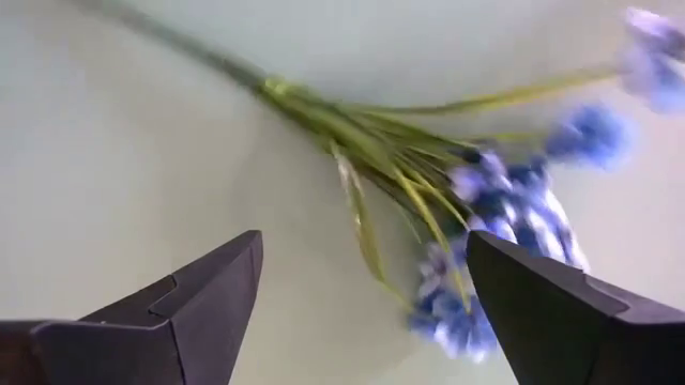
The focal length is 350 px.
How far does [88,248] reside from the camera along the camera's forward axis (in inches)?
6.66

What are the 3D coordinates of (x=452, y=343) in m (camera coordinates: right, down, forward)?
(0.050, 0.070, 0.156)

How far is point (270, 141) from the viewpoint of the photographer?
17.3 cm

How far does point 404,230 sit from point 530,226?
2.58 inches

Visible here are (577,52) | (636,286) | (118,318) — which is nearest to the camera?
(118,318)

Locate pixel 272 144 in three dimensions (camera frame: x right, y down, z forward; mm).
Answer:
(-34, -22, 173)

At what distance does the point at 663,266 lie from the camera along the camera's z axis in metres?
0.221

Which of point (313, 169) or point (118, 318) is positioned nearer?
point (118, 318)

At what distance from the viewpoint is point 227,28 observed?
0.161m

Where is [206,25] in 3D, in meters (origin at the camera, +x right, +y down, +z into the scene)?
(-0.063, -0.076, 0.160)

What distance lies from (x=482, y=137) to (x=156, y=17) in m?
0.170

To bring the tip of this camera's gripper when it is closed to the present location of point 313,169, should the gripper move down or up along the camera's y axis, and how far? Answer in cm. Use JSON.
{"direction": "up", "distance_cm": 2.8}

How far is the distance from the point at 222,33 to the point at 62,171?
3.92 inches

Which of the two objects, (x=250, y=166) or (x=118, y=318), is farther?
(x=250, y=166)

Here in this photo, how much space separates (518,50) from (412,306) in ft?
0.499

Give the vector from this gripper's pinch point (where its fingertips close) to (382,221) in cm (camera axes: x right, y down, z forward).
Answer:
(1.2, -0.1, 7.8)

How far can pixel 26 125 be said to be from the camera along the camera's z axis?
0.156 meters

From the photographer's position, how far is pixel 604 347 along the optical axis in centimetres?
5.8

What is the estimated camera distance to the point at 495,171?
146 millimetres

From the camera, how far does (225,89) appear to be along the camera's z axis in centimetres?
16.6

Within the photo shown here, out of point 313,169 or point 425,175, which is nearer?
point 425,175

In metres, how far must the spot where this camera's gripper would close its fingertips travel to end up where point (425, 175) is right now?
0.053

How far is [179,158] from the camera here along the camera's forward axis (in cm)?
16.8

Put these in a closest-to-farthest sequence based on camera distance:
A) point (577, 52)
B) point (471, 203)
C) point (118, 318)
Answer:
point (118, 318) < point (471, 203) < point (577, 52)

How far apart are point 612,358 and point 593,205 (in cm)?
18.4

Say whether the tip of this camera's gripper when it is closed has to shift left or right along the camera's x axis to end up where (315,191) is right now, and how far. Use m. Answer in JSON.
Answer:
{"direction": "left", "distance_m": 0.024}

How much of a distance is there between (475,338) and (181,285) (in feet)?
0.426
